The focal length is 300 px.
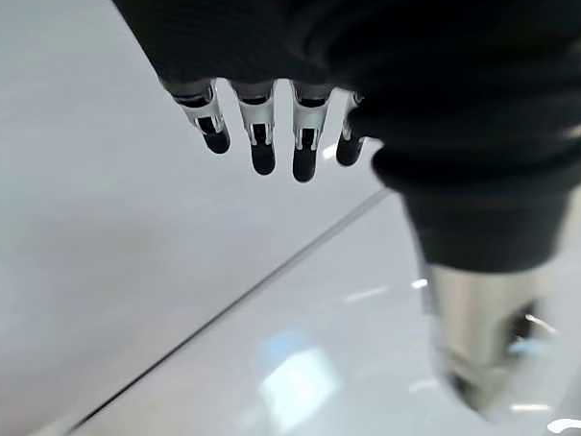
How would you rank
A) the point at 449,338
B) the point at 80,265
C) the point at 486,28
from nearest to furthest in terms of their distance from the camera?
the point at 486,28, the point at 449,338, the point at 80,265

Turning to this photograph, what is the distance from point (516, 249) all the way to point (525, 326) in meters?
0.103

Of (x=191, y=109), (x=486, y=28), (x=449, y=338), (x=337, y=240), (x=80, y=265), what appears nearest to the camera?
(x=486, y=28)

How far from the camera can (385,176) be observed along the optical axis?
0.078 m

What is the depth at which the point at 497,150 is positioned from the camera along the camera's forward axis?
5.9cm

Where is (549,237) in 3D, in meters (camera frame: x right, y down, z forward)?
(0.071, 0.005, 0.081)

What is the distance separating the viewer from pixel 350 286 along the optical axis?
591mm

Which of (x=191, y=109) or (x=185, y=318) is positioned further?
(x=185, y=318)

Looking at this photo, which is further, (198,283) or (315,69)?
(198,283)

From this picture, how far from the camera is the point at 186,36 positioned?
7.0 cm

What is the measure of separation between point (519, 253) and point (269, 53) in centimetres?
10.6

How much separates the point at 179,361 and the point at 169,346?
2.6 cm

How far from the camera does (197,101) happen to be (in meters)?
0.143

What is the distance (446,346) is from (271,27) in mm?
201

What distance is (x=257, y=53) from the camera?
0.229 ft

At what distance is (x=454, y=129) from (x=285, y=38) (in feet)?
0.127

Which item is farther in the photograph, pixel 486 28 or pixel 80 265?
pixel 80 265

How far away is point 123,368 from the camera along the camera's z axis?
1.295 ft

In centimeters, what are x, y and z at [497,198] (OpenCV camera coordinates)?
(4.4, -0.4, 6.4)

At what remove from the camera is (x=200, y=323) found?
0.449 m

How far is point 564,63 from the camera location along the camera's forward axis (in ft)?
0.156

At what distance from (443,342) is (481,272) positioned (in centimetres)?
7.8

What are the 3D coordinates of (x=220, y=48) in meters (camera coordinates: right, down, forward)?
(-0.016, -0.038, 0.071)
